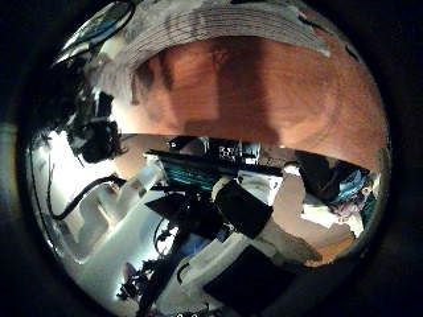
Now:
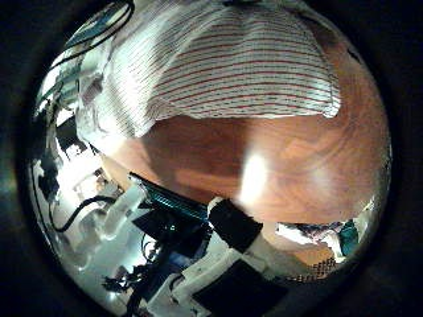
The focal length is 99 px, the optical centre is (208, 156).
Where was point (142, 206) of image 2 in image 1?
[155, 188]
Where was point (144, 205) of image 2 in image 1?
[158, 187]
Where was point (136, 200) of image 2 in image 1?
[151, 178]
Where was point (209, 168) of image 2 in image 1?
[236, 83]
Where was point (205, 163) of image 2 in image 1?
[232, 78]
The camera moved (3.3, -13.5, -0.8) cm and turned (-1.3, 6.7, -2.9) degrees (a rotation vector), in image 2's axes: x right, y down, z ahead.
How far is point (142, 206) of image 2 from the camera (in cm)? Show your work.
In image 1: (155, 188)
Lens distortion: too large to triangulate
Estimated depth ≈ 45.0 cm
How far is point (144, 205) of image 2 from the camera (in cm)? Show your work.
In image 1: (158, 187)
Lens distortion: too large to triangulate
Estimated depth ≈ 46.7 cm
